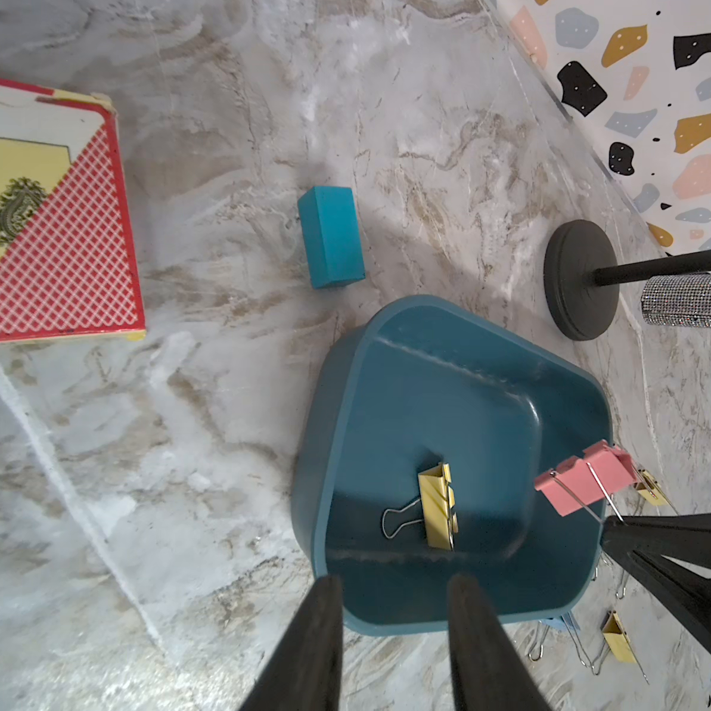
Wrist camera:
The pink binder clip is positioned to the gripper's right.
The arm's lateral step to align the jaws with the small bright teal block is 0.037 metres left.
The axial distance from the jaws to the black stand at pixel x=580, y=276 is 0.318 metres.
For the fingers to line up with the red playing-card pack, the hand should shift 0.147 metres left.
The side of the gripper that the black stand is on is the right.
